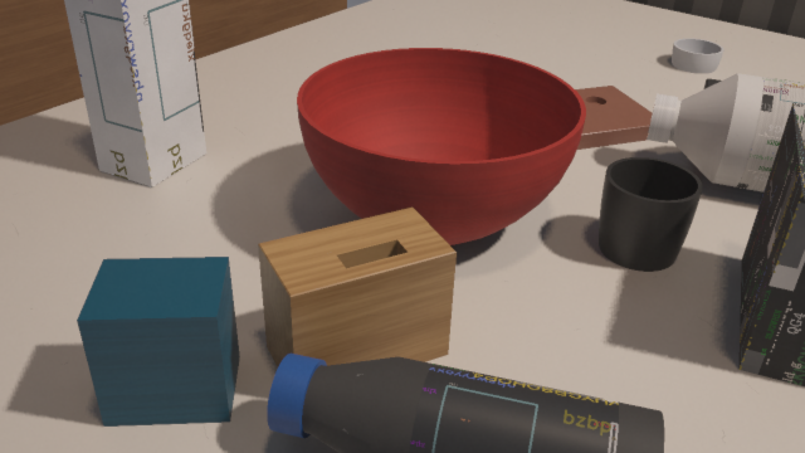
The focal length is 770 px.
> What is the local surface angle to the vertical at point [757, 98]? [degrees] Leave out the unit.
59
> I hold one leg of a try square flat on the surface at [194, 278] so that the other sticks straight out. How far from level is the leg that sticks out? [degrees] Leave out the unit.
90
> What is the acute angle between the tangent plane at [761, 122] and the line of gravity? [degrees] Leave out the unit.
34
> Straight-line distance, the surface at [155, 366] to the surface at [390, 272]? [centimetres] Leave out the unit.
10
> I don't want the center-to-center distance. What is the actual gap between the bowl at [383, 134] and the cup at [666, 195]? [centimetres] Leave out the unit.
2
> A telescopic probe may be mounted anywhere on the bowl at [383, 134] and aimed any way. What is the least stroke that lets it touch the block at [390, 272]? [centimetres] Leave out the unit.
1
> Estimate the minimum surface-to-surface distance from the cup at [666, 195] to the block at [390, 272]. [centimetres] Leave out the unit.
11
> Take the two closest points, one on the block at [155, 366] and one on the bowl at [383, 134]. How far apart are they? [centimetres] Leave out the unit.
8
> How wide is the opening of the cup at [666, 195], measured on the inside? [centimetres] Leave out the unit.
4
